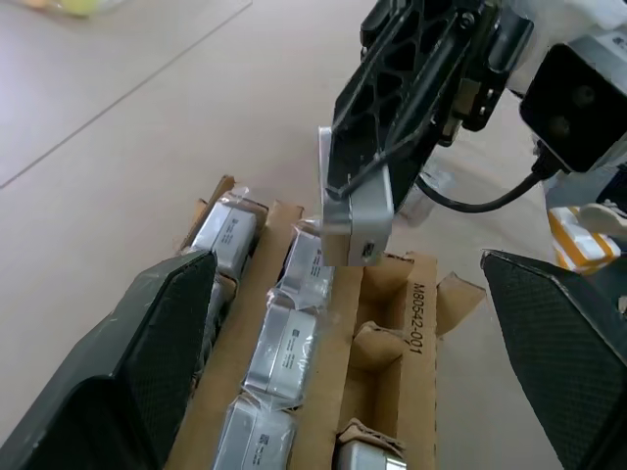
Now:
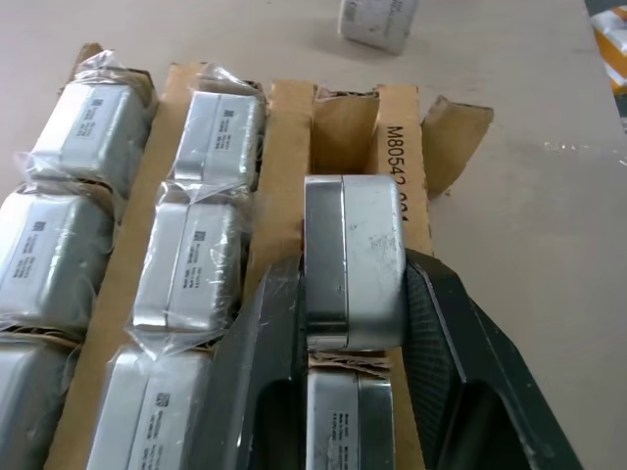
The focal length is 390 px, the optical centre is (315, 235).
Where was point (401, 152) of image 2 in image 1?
[421, 303]
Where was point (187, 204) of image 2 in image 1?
[289, 308]
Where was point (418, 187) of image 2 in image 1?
[431, 331]
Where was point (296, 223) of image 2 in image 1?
[348, 337]
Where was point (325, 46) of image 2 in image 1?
hidden
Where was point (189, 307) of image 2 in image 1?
[284, 381]
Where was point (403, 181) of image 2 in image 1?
[421, 325]
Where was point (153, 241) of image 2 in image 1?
[264, 328]
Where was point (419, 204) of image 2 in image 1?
[430, 343]
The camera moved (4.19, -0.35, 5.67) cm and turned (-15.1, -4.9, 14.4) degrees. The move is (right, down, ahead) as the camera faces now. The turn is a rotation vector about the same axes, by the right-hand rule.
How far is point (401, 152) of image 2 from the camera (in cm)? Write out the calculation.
Match in image 1: (421, 303)
Lens distortion: small
Corrected for the turn = (421, 303) rotated by (15.1, 4.9, -14.4) degrees = (458, 167)
Shift in x = 458 − 401 = 57 px
Pixels from centre = 458 − 315 = 143 px
Depth = (focal length × move right − pixels from centre × move ahead) / shift = (390 × 4.19 − 143 × 5.67) / 57 = (1634.1 − 810.81) / 57 = 823.29 / 57 = 14.4 cm
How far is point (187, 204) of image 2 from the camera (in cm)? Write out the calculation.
Match in image 1: (289, 308)
Lens distortion: small
Corrected for the turn = (289, 308) rotated by (15.1, 4.9, -14.4) degrees = (328, 205)
Shift in x = 328 − 187 = 141 px
Pixels from centre = 328 − 315 = 13 px
Depth = (focal length × move right − pixels from centre × move ahead) / shift = (390 × 4.19 − 13 × 5.67) / 141 = (1634.1 − 73.71) / 141 = 1560.39 / 141 = 11.1 cm
